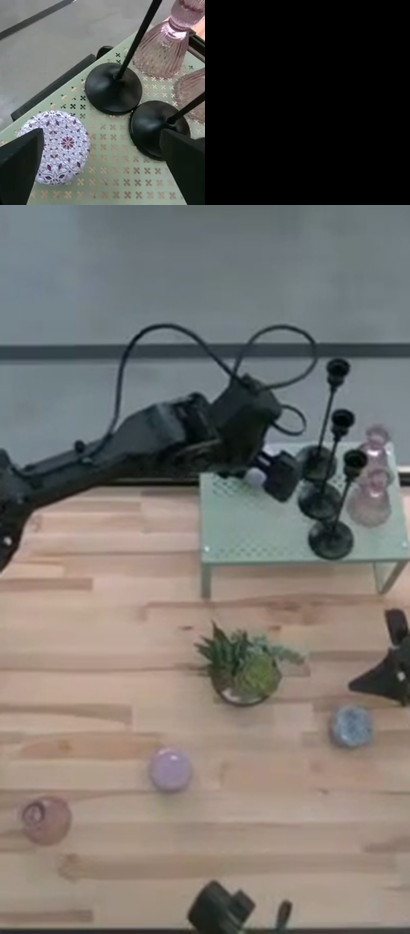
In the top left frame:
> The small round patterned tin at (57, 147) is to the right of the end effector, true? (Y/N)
N
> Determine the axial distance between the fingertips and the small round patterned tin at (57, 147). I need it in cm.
3.4 centimetres
